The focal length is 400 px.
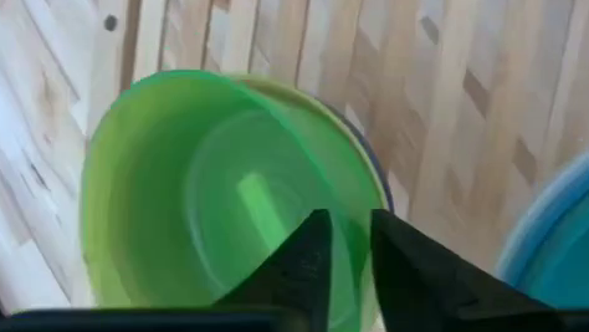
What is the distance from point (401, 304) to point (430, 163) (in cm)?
12.4

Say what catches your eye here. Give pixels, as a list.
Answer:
- green bowl [199, 197]

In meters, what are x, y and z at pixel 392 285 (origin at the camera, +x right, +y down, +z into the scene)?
(0.020, 0.025, 0.083)

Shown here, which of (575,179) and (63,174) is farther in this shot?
(63,174)

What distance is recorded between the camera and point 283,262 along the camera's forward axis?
2.91 inches

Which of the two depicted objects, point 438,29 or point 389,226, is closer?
point 389,226

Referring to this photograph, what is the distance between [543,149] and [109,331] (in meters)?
0.191

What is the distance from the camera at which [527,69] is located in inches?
6.85

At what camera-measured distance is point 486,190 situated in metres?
0.183

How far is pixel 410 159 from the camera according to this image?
0.194m

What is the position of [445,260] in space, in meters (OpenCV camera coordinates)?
(0.028, 0.017, 0.073)

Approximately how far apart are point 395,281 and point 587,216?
0.223 feet

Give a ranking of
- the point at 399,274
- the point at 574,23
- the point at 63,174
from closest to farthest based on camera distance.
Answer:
the point at 399,274 → the point at 574,23 → the point at 63,174

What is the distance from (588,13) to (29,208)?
22.28 inches

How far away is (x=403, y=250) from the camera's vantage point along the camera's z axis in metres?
0.078

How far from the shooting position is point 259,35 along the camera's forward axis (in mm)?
210

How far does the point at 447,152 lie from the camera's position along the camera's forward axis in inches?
7.38

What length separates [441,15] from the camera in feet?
0.601
